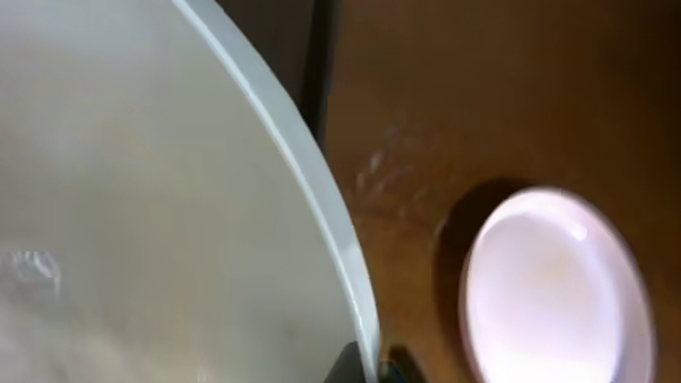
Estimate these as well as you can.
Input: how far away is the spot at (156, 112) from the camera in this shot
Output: around 0.104 meters
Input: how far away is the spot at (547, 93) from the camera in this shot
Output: around 0.469 meters
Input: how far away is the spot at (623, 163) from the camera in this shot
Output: around 0.489 meters
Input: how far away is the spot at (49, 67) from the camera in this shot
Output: around 0.108 meters
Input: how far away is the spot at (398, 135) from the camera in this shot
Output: around 0.373 meters
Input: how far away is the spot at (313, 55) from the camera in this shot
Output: around 0.358 meters
